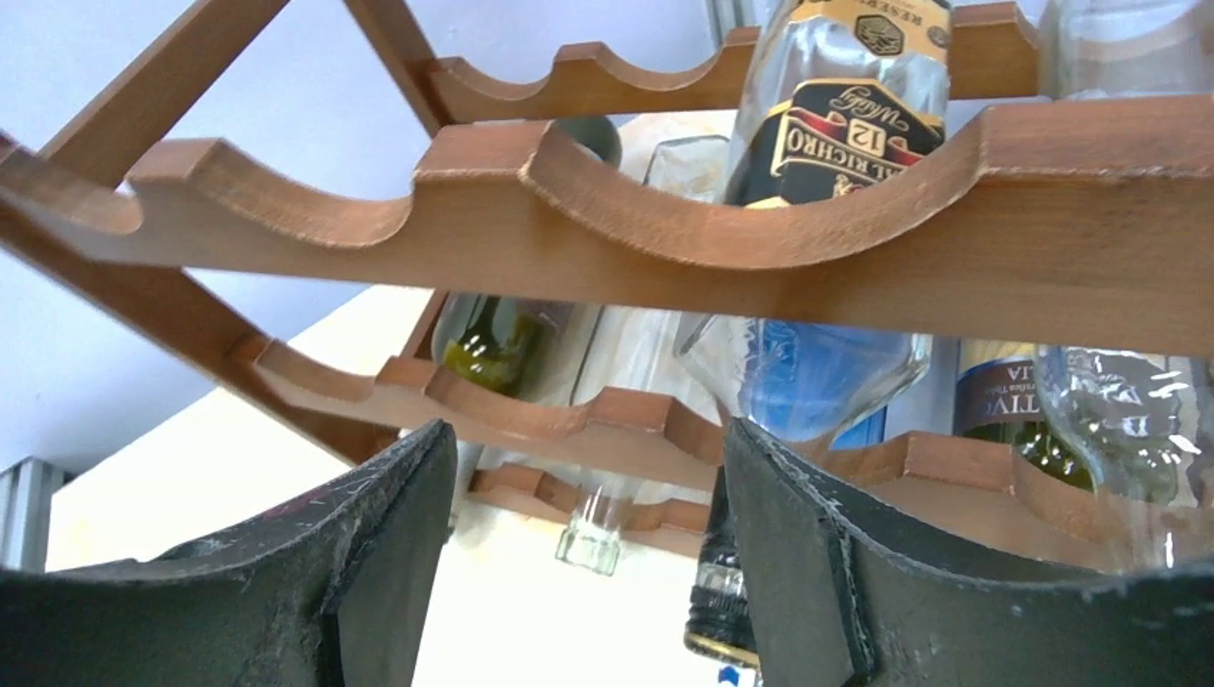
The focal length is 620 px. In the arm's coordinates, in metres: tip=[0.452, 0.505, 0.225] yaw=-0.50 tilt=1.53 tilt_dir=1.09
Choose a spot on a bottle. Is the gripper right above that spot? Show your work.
Bottle: pixel (997, 408)
Where the gripper would land: (703, 630)
Gap right in the picture ≈ 0.137 m
Gap up in the picture ≈ 0.060 m
Picture right, in the arm's axes = (cos(yaw), sin(yaw)) = (cos(-0.50), sin(-0.50)) = (0.878, -0.479)
Picture up, in the arm's axes = (-sin(yaw), cos(yaw)) = (0.479, 0.878)
Move = gap right * picture right + gap up * picture up = 0.137 * (0.878, -0.479) + 0.060 * (0.479, 0.878) = (0.149, -0.013) m
Goal = tip + move = (0.452, 0.505) + (0.149, -0.013) = (0.601, 0.492) m
Length of the move = sqrt(0.149^2 + (-0.013)^2) = 0.150 m
Lined up (within 0.02 m)? 0.150 >= 0.02, so no
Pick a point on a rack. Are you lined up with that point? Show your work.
Rack: pixel (1005, 229)
Where the gripper would land: (703, 630)
Gap right in the picture ≈ 0.077 m
Gap up in the picture ≈ -0.008 m, ignoring height (the point only appears above the landing spot because of the viewpoint)
Picture right, in the arm's axes = (cos(yaw), sin(yaw)) = (cos(-0.50), sin(-0.50)) = (0.878, -0.479)
Picture up, in the arm's axes = (-sin(yaw), cos(yaw)) = (0.479, 0.878)
Move = gap right * picture right + gap up * picture up = 0.077 * (0.878, -0.479) + (-0.008) * (0.479, 0.878) = (0.064, -0.044) m
Goal = tip + move = (0.452, 0.505) + (0.064, -0.044) = (0.516, 0.461) m
Length of the move = sqrt(0.064^2 + (-0.044)^2) = 0.078 m
Lined up (within 0.02 m)? 0.078 >= 0.02, so no
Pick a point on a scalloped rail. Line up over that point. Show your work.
Scalloped rail: pixel (591, 85)
Where the gripper would land: (703, 630)
Gap right in the picture ≈ -0.017 m
Gap up in the picture ≈ 0.245 m
Picture right, in the arm's axes = (cos(yaw), sin(yaw)) = (cos(-0.50), sin(-0.50)) = (0.878, -0.479)
Picture up, in the arm's axes = (-sin(yaw), cos(yaw)) = (0.479, 0.878)
Move = gap right * picture right + gap up * picture up = -0.017 * (0.878, -0.479) + 0.245 * (0.479, 0.878) = (0.102, 0.223) m
Goal = tip + move = (0.452, 0.505) + (0.102, 0.223) = (0.554, 0.728) m
Length of the move = sqrt(0.102^2 + 0.223^2) = 0.245 m
Lined up before moving (within 0.02 m)? 0.245 >= 0.02, so no
